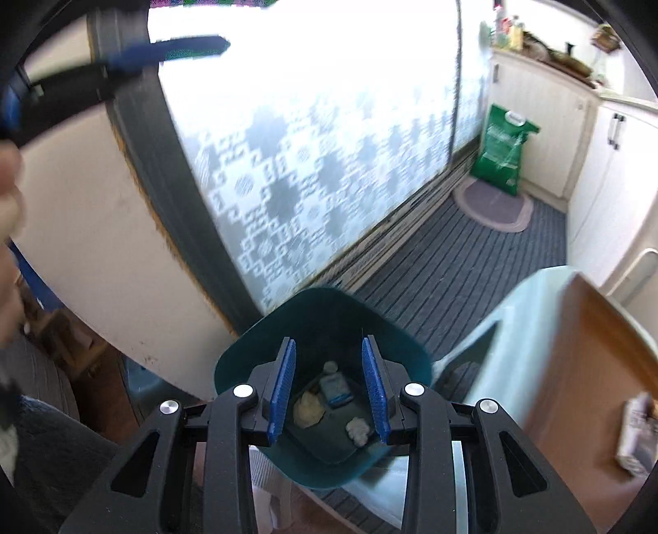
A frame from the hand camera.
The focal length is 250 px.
The distance from the camera to the spot at pixel 269,453 is 23.1 cm.
Relative to the camera, the spot at pixel 119,206 is deeper than the spot at pixel 253,387 by 8.7 cm.
Measured from the camera, the spot at pixel 336,111 is 35.2 cm away.
